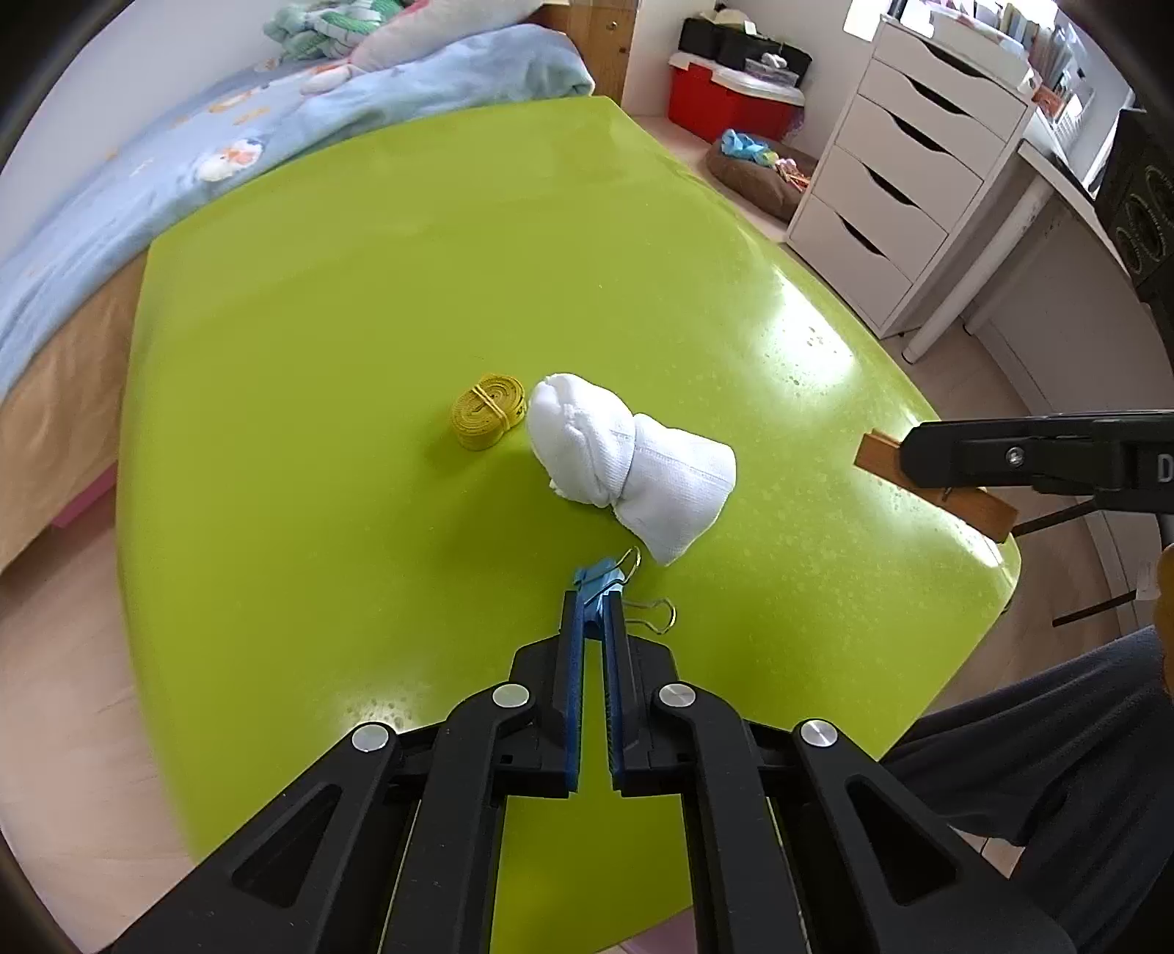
I need the width of the yellow measuring tape near (491, 405).

roughly 0.03m

Identify whichever of the yellow measuring tape near (491, 405) and the wooden clothespin near (878, 455) lies farther from the camera.

the yellow measuring tape

